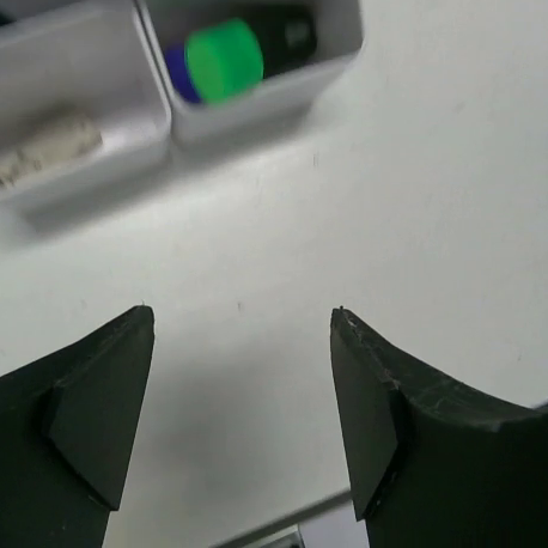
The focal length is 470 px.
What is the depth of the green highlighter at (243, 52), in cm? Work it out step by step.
Actual span ≈ 2.9 cm
Edge pixels: (228, 20), (258, 83)
Apparent span = √((258 − 228)² + (83 − 20)²) = 70 px
Distance from the camera = focal length × actual span / apparent span = 470 × 2.9 / 70 = 19.5 cm
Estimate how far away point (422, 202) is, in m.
0.298
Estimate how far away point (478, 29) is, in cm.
30.1
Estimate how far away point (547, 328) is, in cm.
31.7
